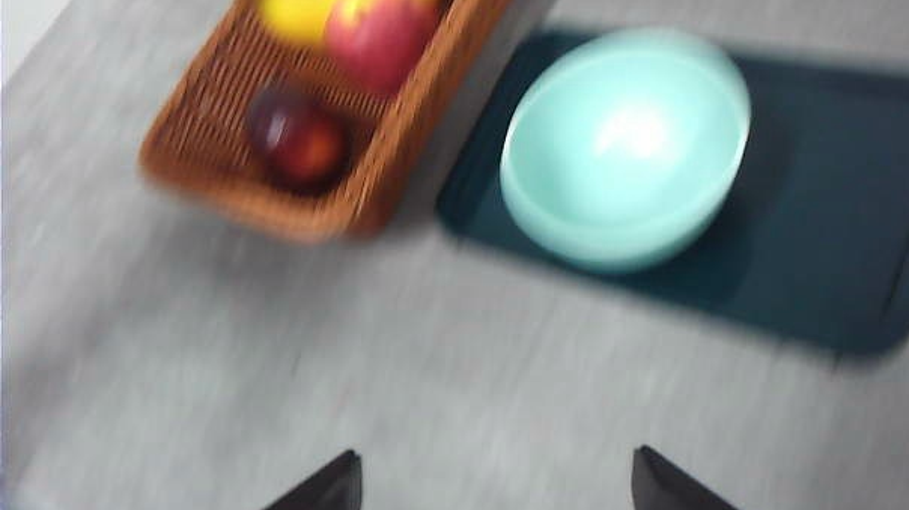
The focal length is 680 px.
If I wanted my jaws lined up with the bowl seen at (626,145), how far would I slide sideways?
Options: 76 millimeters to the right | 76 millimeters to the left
76 millimeters to the right
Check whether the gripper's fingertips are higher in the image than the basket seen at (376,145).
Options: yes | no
no
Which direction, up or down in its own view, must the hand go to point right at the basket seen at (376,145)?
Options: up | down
up
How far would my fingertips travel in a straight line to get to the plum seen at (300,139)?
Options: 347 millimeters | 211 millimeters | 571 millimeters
347 millimeters
